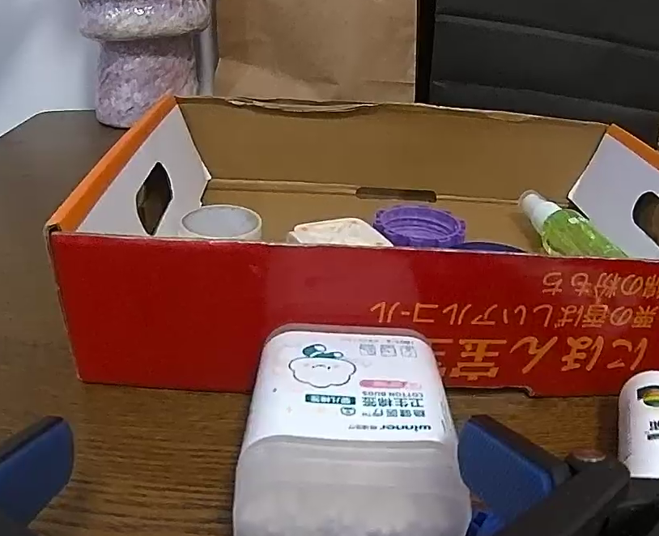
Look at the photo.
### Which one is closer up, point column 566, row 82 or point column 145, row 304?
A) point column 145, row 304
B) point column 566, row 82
A) point column 145, row 304

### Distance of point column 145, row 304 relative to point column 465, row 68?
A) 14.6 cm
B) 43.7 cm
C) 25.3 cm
B) 43.7 cm

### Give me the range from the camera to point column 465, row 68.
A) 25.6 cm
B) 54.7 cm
B) 54.7 cm

